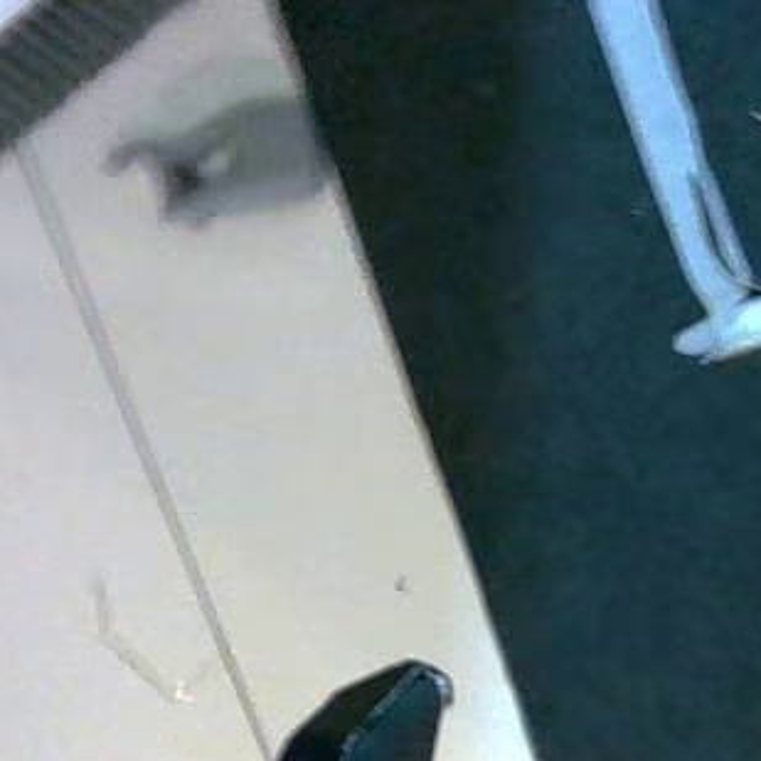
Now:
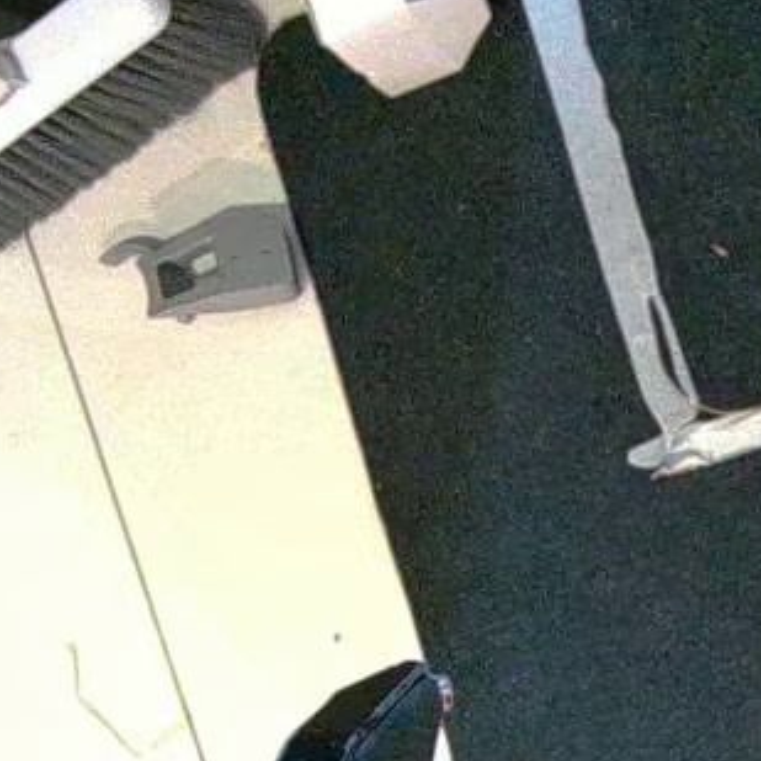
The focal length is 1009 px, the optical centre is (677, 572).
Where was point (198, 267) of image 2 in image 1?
[208, 168]
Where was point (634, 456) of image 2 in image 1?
[681, 342]
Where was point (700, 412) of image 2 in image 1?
[750, 291]
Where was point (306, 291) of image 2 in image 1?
[326, 188]
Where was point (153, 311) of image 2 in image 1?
[163, 220]
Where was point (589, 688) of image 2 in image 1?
[648, 590]
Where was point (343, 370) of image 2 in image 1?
[370, 270]
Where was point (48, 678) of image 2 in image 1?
[71, 622]
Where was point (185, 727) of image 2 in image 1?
[222, 664]
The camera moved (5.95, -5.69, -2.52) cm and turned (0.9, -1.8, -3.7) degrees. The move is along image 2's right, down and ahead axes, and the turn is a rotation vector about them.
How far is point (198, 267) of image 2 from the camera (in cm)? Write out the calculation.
In image 1: (208, 168)
Lens distortion: small
Without the rotation = (208, 168) rotated by (-0.9, 1.8, 3.7) degrees = (275, 164)
Shift in y = 164 - 267 = -103 px
Pixels from centre = 164 - 572 = -408 px
Depth = (focal length * move down - pixels from centre * move ahead) / shift = (1009 * (-5.69) - (-408) * (-2.52)) / (-103) = (-5741.21 - 1028.16) / (-103) = -6769.37 / (-103) = 65.7 cm
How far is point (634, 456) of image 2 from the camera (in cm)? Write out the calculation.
In image 1: (681, 342)
Lens distortion: small
Without the rotation = (681, 342) rotated by (-0.9, 1.8, 3.7) degrees = (727, 360)
Shift in y = 360 - 456 = -96 px
Pixels from centre = 360 - 572 = -212 px
Depth = (focal length * move down - pixels from centre * move ahead) / shift = (1009 * (-5.69) - (-212) * (-2.52)) / (-96) = (-5741.21 - 534.24) / (-96) = -6275.45 / (-96) = 65.4 cm
